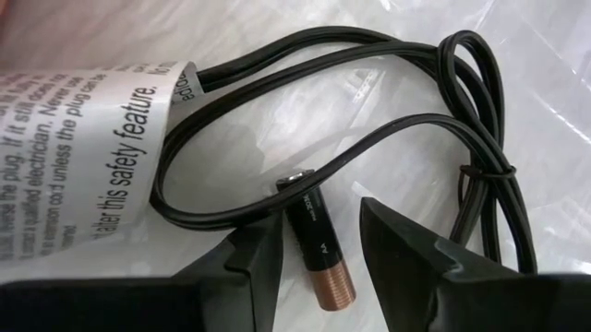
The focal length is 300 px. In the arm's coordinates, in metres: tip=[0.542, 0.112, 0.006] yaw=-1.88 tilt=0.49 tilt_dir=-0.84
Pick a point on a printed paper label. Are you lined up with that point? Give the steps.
Printed paper label: pixel (83, 148)
Going straight down, the gripper lands at: (323, 216)
Error right in the image ≈ -0.065 m
Error up in the image ≈ 0.020 m
Image right, in the arm's axes = (cos(yaw), sin(yaw)) = (cos(-1.88), sin(-1.88)) = (-0.304, -0.953)
Image up, in the arm's axes = (-sin(yaw), cos(yaw)) = (0.953, -0.304)
Move = error right × image right + error up × image up = -0.065 × (-0.304, -0.953) + 0.020 × (0.953, -0.304) = (0.039, 0.056) m
Target = tip + move = (0.542, 0.112) + (0.039, 0.056) = (0.581, 0.168) m
Length of the move = √(0.039² + 0.056²) = 0.068 m
Lined up (within 0.02 m)? 0.068 ≥ 0.02, so no
